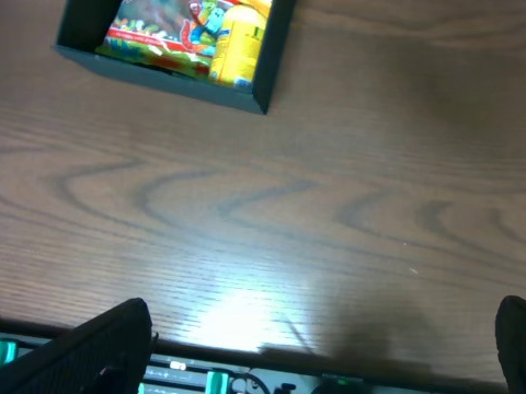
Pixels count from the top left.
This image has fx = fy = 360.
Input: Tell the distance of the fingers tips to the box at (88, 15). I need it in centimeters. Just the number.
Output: 43.7
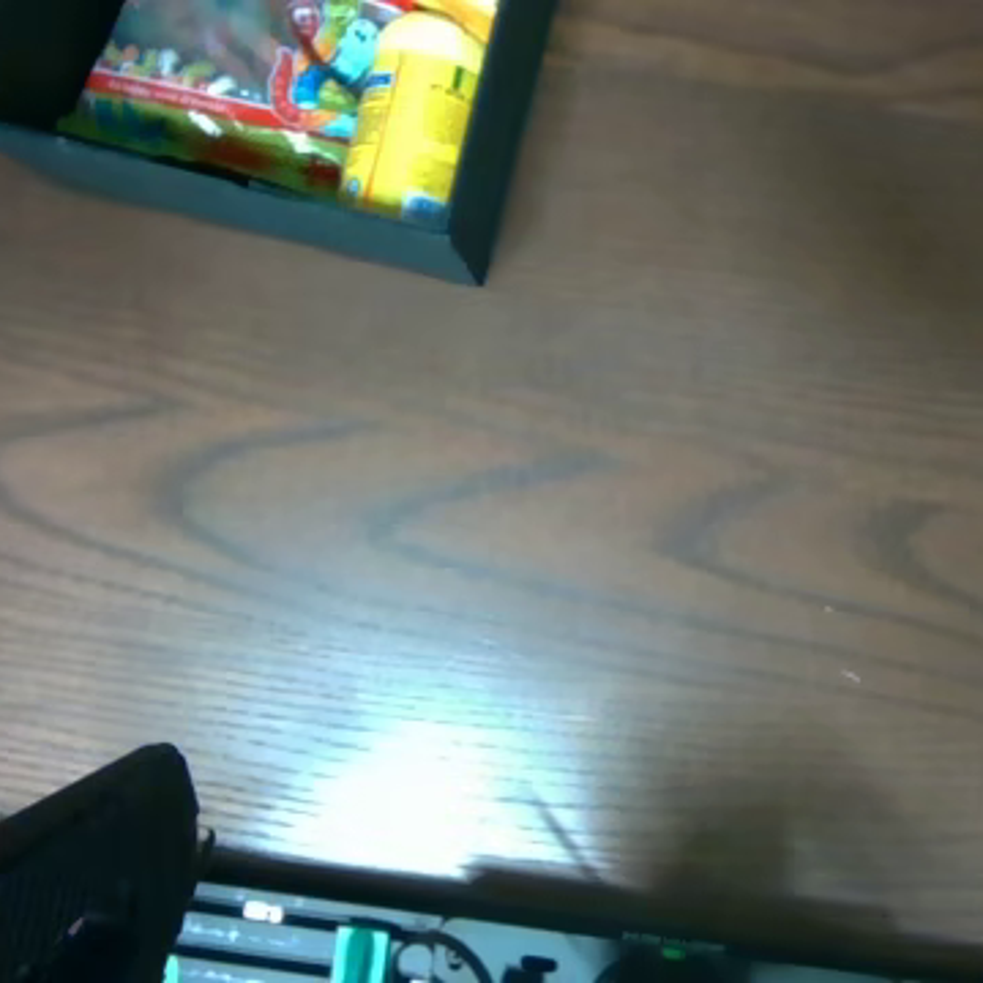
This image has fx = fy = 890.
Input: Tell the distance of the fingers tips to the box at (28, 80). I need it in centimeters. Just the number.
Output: 43.2
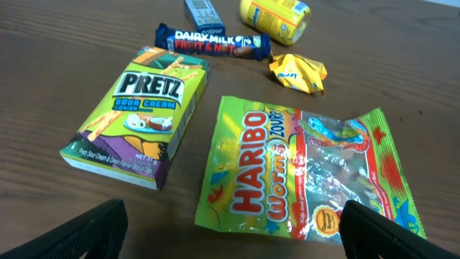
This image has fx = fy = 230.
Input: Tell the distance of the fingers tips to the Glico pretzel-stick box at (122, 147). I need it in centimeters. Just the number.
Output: 12.6
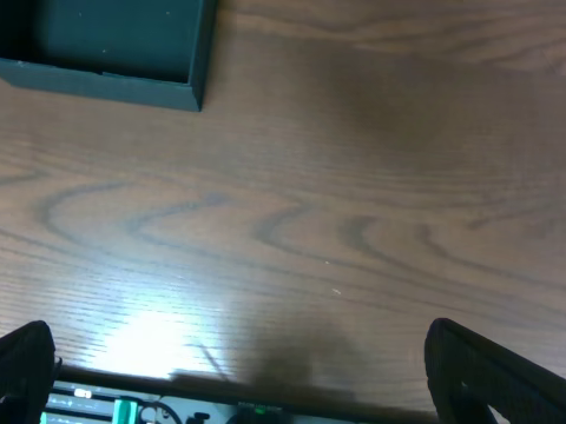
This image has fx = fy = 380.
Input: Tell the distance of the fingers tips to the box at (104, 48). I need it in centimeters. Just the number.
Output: 40.6
